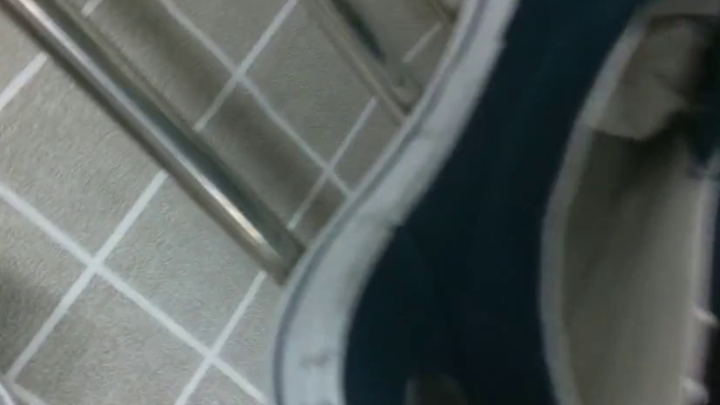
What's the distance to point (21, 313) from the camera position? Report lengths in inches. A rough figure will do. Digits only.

8

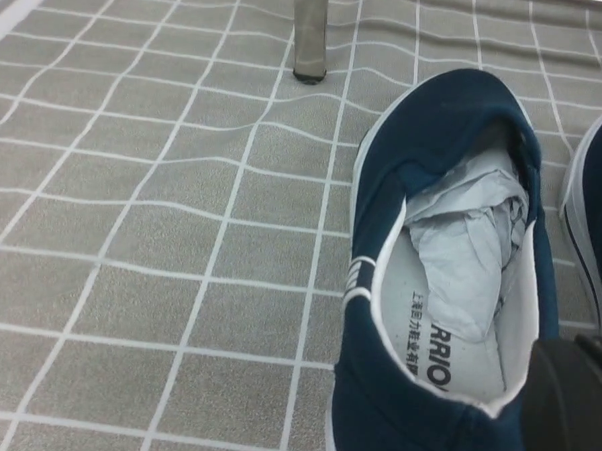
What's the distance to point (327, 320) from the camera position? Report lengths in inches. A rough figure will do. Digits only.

10

